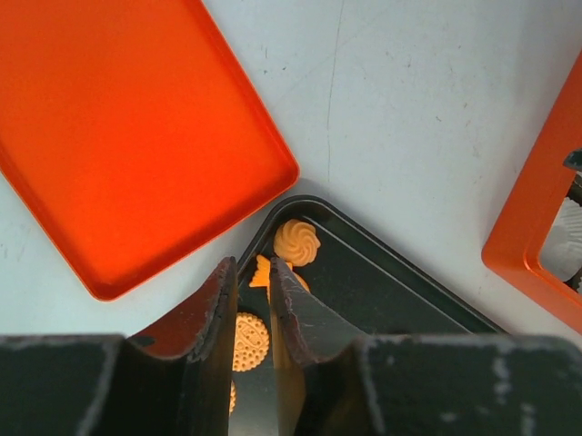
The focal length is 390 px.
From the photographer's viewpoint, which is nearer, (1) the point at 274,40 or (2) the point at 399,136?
(1) the point at 274,40

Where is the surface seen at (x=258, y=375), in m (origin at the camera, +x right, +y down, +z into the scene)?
(-0.029, 0.137, 0.338)

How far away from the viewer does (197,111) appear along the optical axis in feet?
1.094

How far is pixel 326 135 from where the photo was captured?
1.216 ft

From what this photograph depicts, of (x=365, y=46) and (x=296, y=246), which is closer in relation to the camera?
(x=296, y=246)

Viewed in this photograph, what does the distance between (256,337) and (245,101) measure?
0.207m

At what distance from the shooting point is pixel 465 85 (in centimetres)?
42.3

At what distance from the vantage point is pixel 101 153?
30.7 centimetres

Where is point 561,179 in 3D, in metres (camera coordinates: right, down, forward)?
(0.252, -0.036, 0.386)

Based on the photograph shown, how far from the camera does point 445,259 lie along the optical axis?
0.404 meters

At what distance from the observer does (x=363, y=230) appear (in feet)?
1.147

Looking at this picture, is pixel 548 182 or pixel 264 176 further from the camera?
pixel 548 182

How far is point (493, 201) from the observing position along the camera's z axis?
0.426m

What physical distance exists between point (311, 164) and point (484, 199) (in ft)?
0.633

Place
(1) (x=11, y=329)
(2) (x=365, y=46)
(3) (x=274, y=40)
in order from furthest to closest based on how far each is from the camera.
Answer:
(2) (x=365, y=46) → (3) (x=274, y=40) → (1) (x=11, y=329)

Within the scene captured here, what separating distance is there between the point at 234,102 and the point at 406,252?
0.715 feet

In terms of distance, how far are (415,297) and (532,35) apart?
0.322 meters

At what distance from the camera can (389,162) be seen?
0.390 m

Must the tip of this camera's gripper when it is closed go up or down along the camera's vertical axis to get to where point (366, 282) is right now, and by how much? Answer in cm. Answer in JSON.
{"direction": "down", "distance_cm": 4.3}

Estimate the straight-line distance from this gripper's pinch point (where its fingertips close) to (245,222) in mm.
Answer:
195

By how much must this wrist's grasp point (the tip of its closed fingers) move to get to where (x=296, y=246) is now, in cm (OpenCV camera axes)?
(1.9, 0.7, 19.3)

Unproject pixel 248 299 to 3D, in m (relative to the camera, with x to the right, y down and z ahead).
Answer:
(-0.037, 0.071, 0.338)

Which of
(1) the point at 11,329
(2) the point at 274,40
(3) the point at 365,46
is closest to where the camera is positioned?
(1) the point at 11,329

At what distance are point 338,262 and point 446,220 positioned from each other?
125mm

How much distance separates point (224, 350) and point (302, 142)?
11.62 inches

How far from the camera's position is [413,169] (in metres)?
0.398

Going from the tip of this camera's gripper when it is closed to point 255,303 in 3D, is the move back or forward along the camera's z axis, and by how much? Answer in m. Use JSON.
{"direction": "forward", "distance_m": 0.192}
